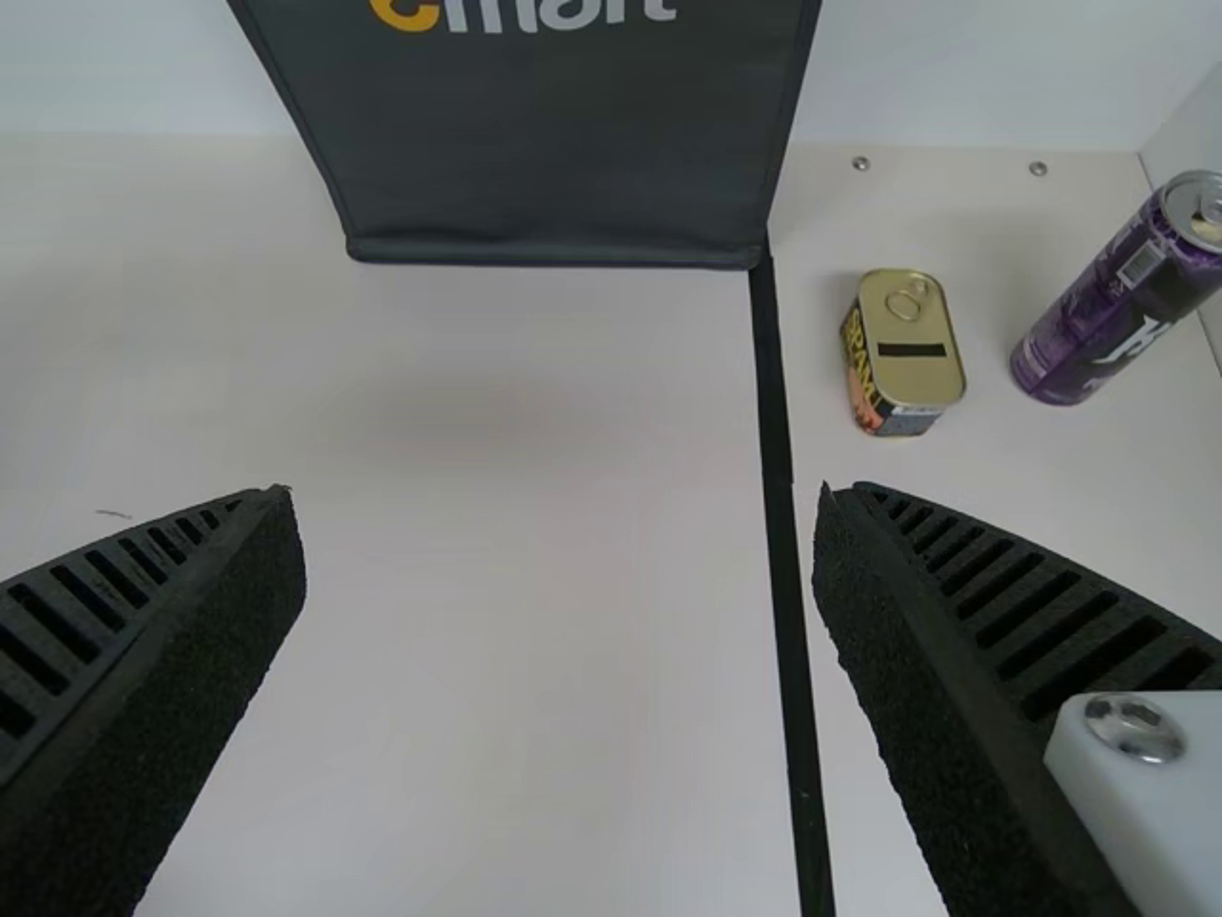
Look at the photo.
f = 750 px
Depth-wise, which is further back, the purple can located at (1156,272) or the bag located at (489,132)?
bag
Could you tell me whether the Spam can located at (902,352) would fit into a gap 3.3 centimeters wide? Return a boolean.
false
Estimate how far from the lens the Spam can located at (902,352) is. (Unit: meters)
0.464
